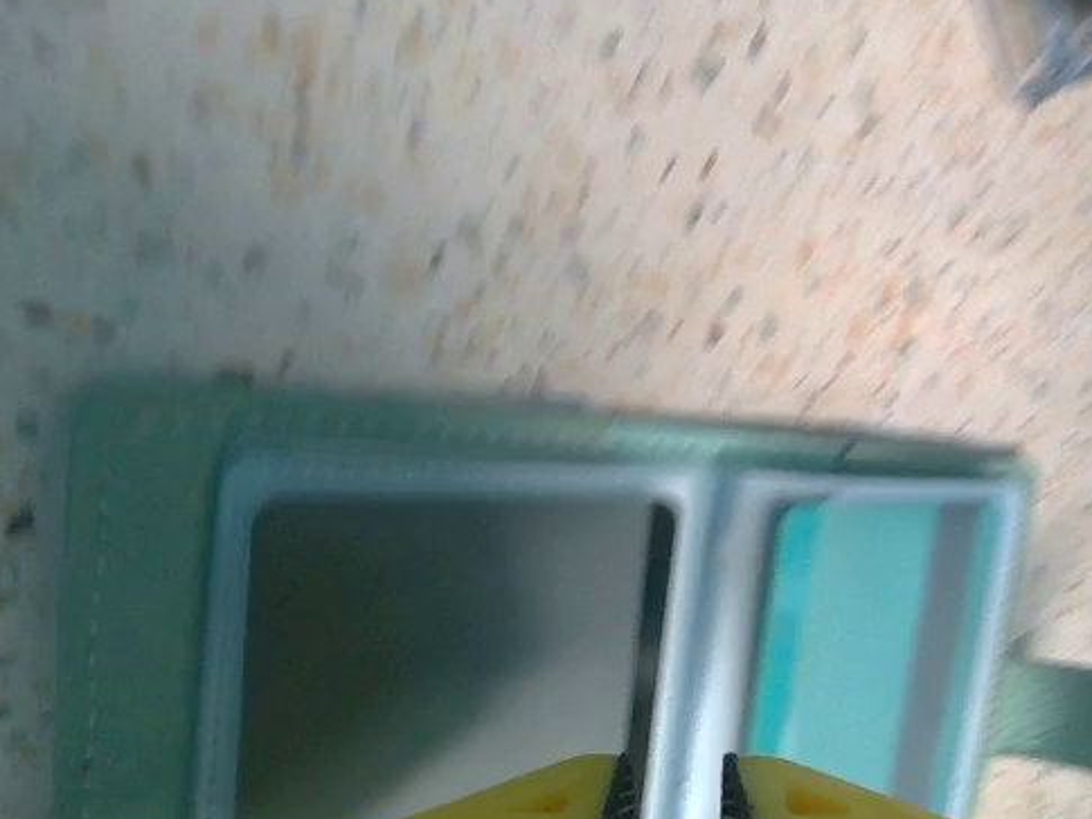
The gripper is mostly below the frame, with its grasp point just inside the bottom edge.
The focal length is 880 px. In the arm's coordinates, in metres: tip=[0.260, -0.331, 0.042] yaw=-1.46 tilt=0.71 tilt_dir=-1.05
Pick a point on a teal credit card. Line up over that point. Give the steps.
Teal credit card: at (858, 637)
Going straight down, the gripper lands at: (563, 715)
Gap right in the image ≈ 0.052 m
Gap up in the image ≈ -0.002 m
Image right, in the arm's axes = (cos(yaw), sin(yaw)) = (cos(-1.46), sin(-1.46)) = (0.111, -0.994)
Image up, in the arm's axes = (-sin(yaw), cos(yaw)) = (0.994, 0.111)
Move = gap right * image right + gap up * image up = 0.052 * (0.111, -0.994) + (-0.002) * (0.994, 0.111) = (0.004, -0.052) m
Target = tip + move = (0.260, -0.331) + (0.004, -0.052) = (0.264, -0.383) m
Distance to move = sqrt(0.004^2 + (-0.052)^2) = 0.052 m
Lined up to begin with (within 0.02 m)? 0.052 >= 0.02, so no
